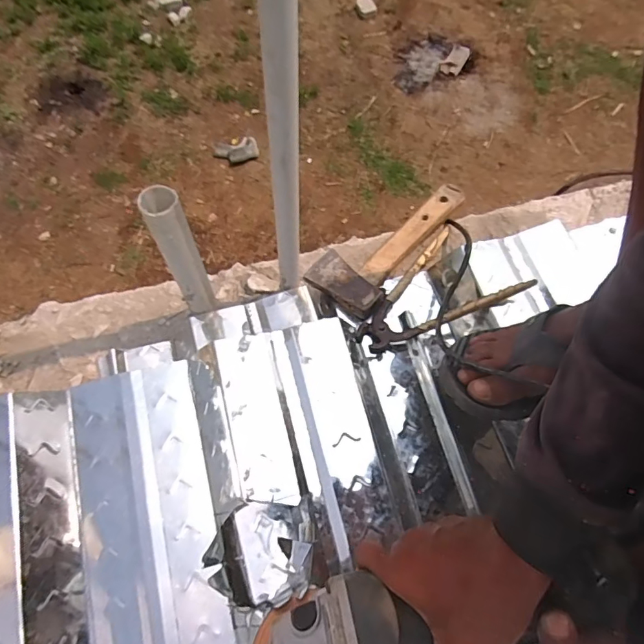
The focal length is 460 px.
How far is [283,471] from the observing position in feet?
1.486

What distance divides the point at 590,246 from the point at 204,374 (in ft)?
1.747

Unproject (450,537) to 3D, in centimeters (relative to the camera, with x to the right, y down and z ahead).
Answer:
(8.8, 14.7, 31.7)

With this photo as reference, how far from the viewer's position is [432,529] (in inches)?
13.19

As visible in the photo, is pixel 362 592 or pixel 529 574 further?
pixel 362 592

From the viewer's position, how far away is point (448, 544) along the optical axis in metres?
0.311

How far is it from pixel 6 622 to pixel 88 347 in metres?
0.274

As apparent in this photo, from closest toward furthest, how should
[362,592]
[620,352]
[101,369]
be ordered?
[620,352], [362,592], [101,369]

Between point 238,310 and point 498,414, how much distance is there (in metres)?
0.298

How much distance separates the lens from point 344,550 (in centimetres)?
42.0

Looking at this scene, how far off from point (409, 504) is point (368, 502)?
2.76 inches

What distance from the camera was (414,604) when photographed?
31.0 centimetres

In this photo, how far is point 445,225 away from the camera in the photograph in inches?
24.71

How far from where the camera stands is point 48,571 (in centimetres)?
42.7

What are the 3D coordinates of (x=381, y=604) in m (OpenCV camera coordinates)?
(0.041, 0.195, 0.319)

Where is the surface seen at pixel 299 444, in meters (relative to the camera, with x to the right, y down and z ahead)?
(-0.022, 0.123, 0.466)

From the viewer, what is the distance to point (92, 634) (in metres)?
0.431

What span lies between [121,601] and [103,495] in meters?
0.099

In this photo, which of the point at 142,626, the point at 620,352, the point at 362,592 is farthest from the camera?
the point at 142,626

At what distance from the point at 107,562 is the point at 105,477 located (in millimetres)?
79

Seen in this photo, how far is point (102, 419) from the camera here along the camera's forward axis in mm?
495

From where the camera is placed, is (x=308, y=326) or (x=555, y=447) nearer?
(x=555, y=447)
